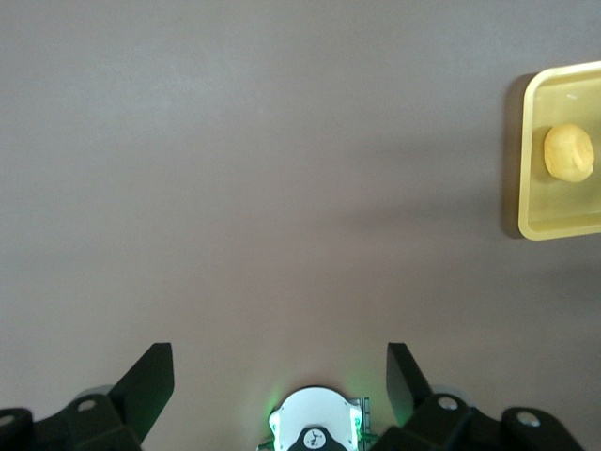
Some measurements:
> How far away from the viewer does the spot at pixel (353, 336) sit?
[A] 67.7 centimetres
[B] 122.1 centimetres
A
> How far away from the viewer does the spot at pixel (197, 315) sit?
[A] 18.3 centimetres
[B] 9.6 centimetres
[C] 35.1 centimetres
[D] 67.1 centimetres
D
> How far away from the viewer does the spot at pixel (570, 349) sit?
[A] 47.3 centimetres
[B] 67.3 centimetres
B
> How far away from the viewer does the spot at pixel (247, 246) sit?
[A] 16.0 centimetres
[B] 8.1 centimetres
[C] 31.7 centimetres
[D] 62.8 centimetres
D
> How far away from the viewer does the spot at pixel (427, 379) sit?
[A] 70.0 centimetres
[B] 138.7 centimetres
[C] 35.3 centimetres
A
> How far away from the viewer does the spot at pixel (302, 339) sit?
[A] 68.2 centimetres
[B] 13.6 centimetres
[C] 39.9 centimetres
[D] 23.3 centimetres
A
